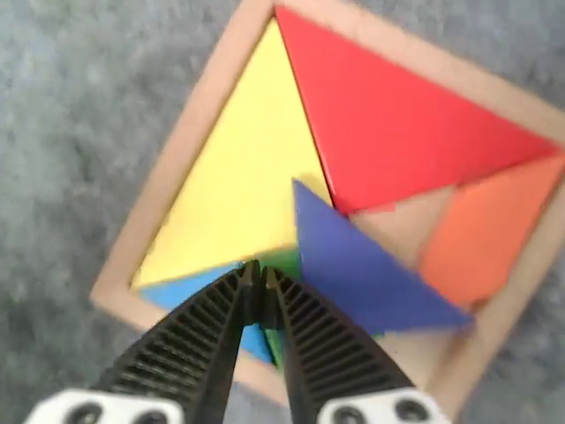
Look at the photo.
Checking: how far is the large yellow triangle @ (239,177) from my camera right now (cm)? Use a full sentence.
The distance between the lens and the large yellow triangle @ (239,177) is 12.6 centimeters.
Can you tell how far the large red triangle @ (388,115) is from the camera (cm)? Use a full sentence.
The distance from the camera to the large red triangle @ (388,115) is 12.1 centimeters.
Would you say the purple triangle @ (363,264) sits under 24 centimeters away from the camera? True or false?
True
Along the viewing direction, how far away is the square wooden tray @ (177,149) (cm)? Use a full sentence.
The image puts the square wooden tray @ (177,149) at a depth of 12.8 centimeters.
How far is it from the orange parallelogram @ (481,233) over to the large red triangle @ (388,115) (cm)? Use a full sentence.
The real-world distance between the orange parallelogram @ (481,233) and the large red triangle @ (388,115) is approximately 4.5 centimeters.
